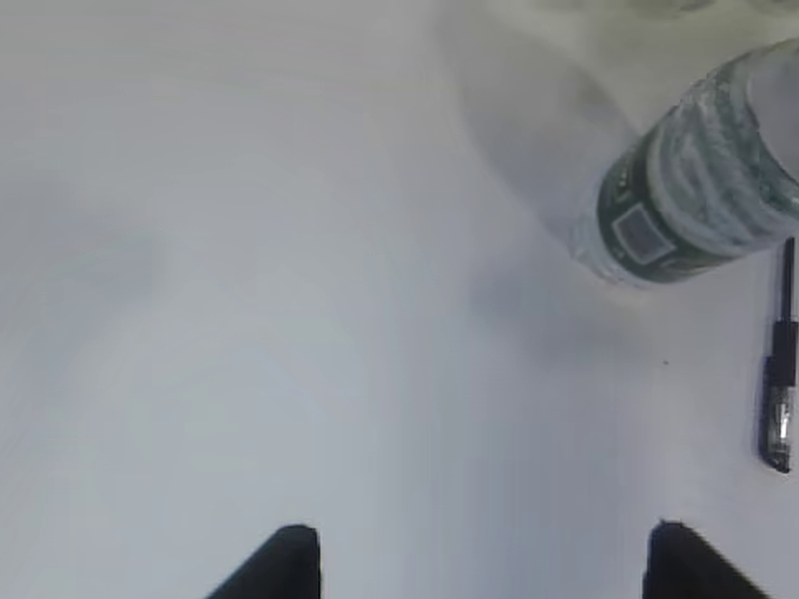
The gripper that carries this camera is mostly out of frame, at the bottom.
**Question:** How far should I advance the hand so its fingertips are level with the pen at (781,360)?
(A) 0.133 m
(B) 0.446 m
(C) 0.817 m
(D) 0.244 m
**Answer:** (D)

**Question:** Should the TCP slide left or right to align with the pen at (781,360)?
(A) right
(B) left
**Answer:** (A)

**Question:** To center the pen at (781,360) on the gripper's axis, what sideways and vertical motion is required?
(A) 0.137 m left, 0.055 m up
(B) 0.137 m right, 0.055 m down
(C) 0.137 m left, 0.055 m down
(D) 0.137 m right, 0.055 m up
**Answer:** (B)

